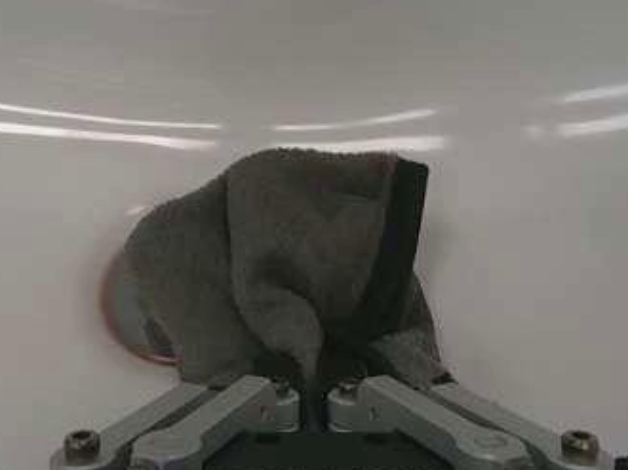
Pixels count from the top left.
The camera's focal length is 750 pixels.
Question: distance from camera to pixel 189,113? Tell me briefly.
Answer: Pixel 189,113 sits about 27.8 centimetres away.

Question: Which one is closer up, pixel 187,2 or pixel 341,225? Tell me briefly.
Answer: Pixel 341,225 sits closer.

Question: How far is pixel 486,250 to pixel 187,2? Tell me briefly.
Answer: Best guess: 13.7 centimetres.

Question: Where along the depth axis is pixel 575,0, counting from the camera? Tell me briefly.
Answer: 24.9 centimetres, roughly.

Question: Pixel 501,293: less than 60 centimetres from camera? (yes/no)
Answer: Yes

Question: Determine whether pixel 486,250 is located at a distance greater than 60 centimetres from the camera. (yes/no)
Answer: No

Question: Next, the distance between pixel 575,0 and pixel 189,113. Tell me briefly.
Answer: Approximately 14.1 centimetres.

